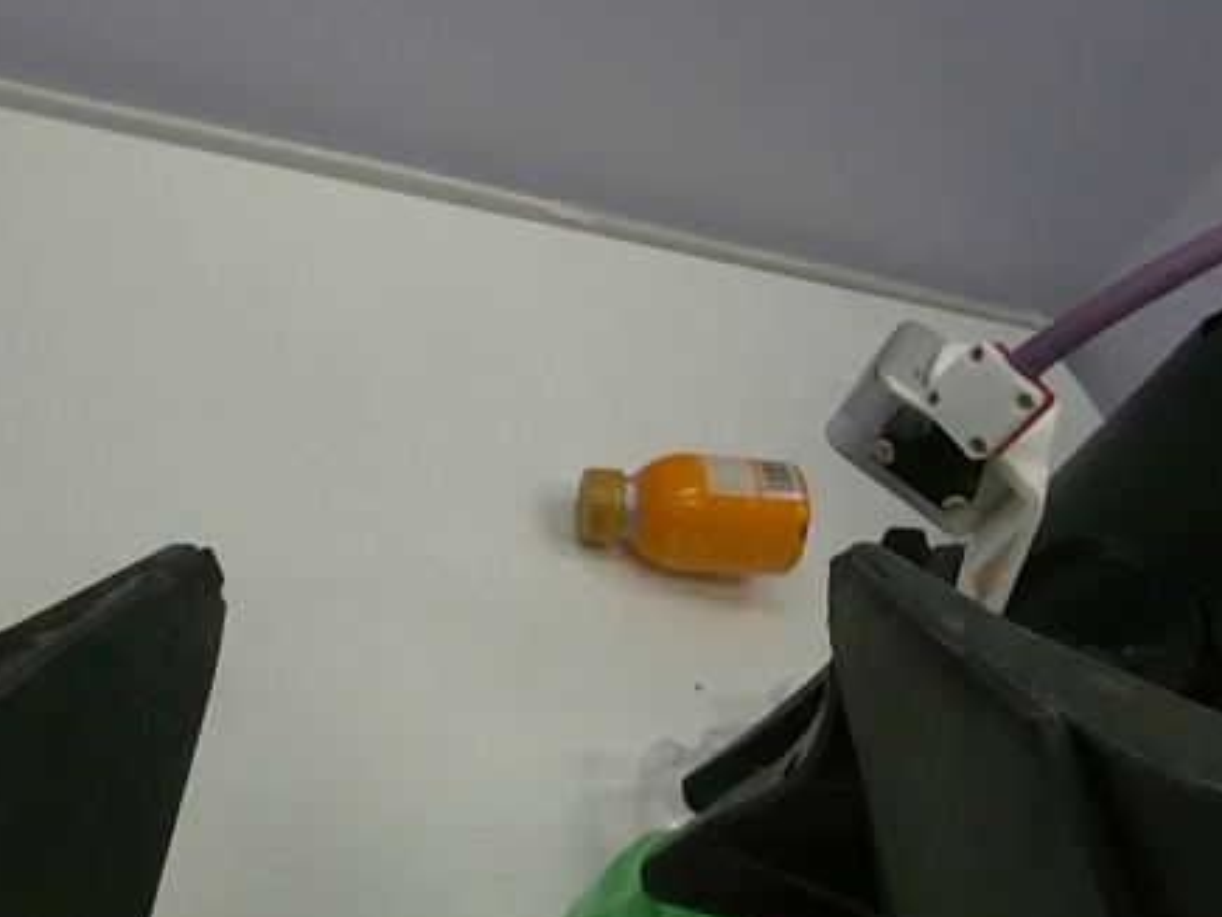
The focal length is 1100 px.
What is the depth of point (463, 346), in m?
0.659
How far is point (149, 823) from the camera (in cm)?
12.3
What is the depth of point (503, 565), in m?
0.555
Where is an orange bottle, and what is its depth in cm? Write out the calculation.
Location: (702, 517)
Opposite edges: (578, 514), (808, 514)
Size in pixels = 808 − 578 = 230 px
Physical size ≈ 12.2 cm
Distance = focal length × physical size / size in pixels = 1100 × 12.2 / 230 = 58.3 cm
